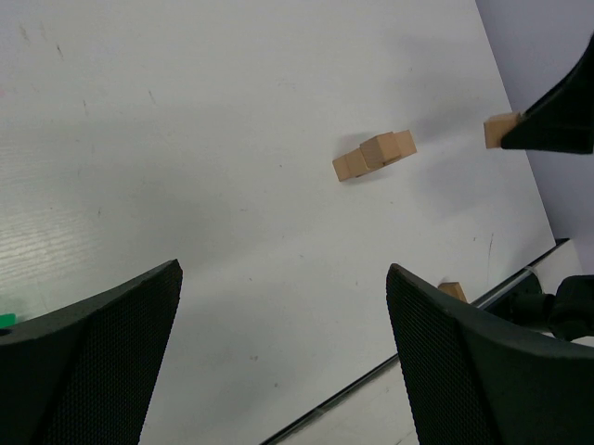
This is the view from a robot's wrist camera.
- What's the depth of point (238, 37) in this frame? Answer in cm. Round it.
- 45 centimeters
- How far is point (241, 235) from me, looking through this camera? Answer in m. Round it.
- 0.40 meters
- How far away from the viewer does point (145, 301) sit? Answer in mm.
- 115 millimeters
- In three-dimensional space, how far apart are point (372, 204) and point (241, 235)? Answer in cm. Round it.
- 20 centimeters
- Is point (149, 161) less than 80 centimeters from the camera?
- Yes
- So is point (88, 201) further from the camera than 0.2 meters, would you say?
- Yes
